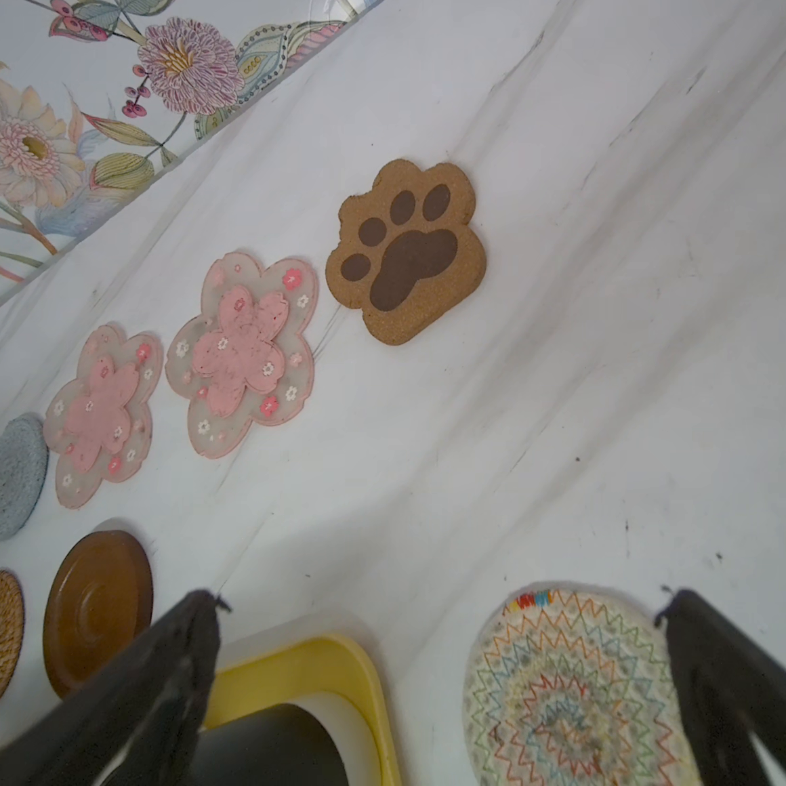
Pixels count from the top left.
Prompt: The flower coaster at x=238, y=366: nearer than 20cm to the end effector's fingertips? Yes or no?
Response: No

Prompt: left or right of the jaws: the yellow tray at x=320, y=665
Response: Left

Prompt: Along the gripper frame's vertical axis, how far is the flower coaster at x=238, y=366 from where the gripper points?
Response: 0.075m down

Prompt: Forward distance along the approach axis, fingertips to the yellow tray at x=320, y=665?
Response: ~0.093m

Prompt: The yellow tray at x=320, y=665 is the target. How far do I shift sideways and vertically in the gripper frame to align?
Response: 0.062m left, 0.170m down

